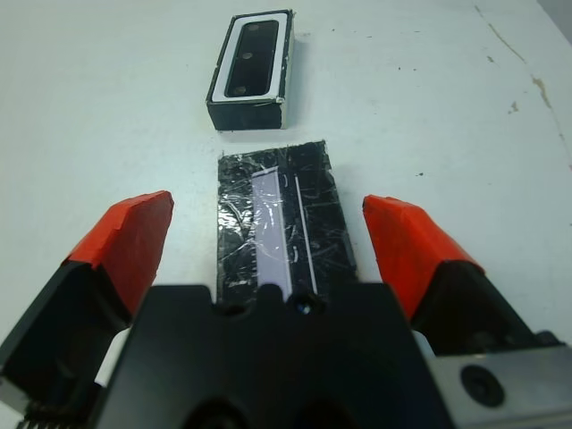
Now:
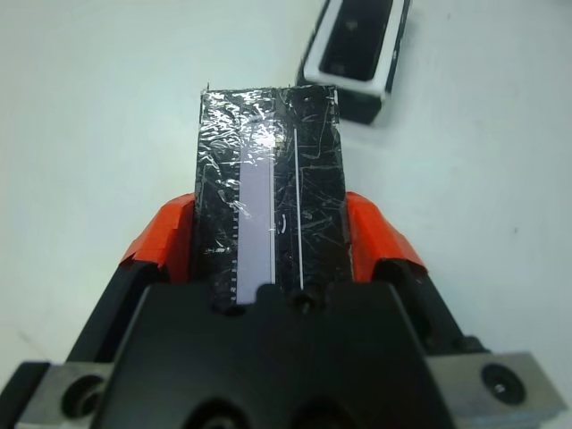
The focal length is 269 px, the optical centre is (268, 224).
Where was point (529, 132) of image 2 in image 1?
[418, 99]
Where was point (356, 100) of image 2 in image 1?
[259, 111]
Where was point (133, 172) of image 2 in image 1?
[88, 215]
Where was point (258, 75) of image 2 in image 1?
[185, 114]
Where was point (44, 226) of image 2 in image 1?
[16, 280]
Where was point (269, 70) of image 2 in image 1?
[193, 108]
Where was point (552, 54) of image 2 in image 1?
[430, 31]
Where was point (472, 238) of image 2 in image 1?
[385, 195]
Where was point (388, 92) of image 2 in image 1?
[284, 98]
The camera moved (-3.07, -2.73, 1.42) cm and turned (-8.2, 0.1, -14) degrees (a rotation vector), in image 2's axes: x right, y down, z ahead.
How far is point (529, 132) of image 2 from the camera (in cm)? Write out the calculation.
Match in image 1: (418, 99)
Lens distortion: too large to triangulate
Depth by eye: about 14.8 cm
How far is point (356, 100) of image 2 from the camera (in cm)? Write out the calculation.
Match in image 1: (259, 111)
Lens distortion: small
Corrected for the turn = (259, 111) rotated by (8.2, -0.1, 14) degrees = (292, 64)
Shift in x = 292 - 356 = -64 px
Pixels from centre = 292 - 268 = 24 px
Depth = (focal length * move right - pixels from centre * move ahead) / shift = (269 * (-3.07) - 24 * 1.42) / (-64) = (-825.83 - 34.08) / (-64) = -859.91 / (-64) = 13.4 cm
